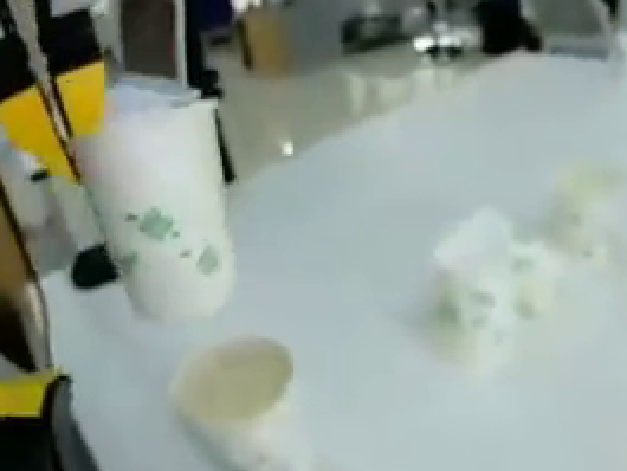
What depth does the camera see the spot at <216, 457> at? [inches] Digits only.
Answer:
13.2
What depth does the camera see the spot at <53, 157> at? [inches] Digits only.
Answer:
8.1
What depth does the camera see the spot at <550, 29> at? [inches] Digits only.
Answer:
92.4
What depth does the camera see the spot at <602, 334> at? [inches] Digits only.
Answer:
13.8
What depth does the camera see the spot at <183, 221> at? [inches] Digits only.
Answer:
8.6
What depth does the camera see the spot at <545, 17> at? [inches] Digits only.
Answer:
89.9
